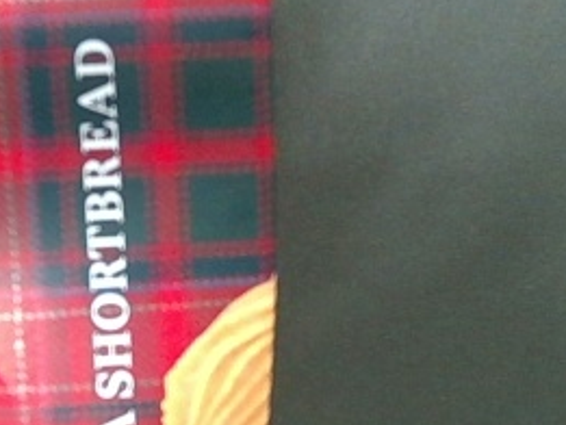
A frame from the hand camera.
### Which one is more distant from the lens: the spot at (3, 423) or the spot at (549, 107)?
The spot at (549, 107).

### Verify: the spot at (142, 341) has smaller depth from the camera than the spot at (350, 44). Yes or no?
Yes.

### What's the depth to the spot at (29, 408)? Measure in centimeters. Round it. Write numbers in words.
Nine centimetres.

